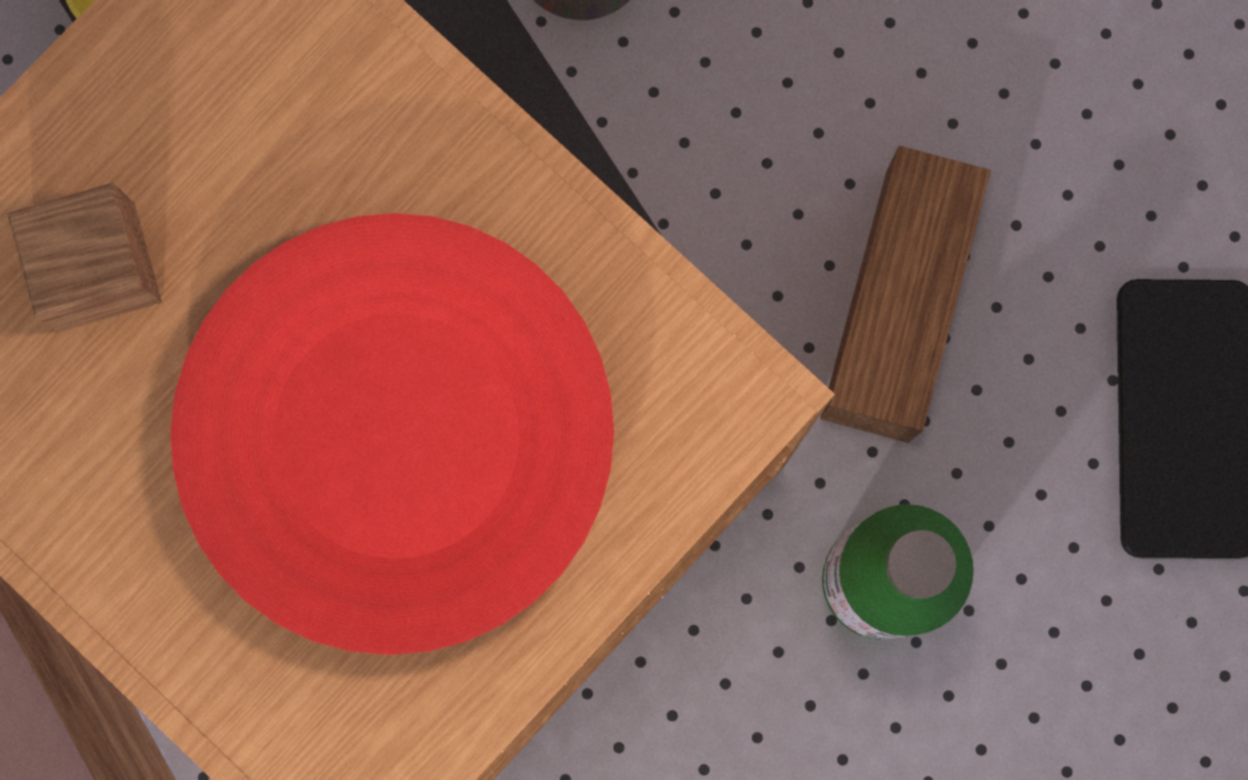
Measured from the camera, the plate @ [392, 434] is 90.6cm away.
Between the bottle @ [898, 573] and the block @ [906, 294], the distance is 18.8cm.
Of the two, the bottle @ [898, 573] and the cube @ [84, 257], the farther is the bottle.
